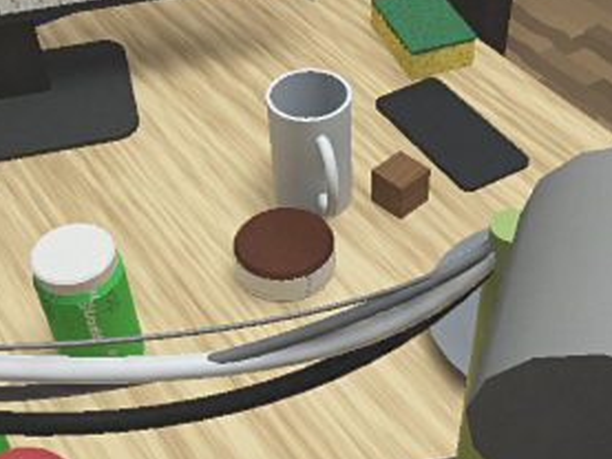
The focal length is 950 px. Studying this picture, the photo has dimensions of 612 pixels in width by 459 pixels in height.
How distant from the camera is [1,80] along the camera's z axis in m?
0.973

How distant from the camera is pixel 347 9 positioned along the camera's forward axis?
3.607 ft

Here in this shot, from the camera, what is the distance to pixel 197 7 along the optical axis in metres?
1.115

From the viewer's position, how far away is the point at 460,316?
0.758m

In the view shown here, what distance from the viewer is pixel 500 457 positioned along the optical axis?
0.747 feet

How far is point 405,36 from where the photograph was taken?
99.3 centimetres

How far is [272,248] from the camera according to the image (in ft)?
2.575

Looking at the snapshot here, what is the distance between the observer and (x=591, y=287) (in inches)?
8.14

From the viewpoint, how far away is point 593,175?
0.236 meters
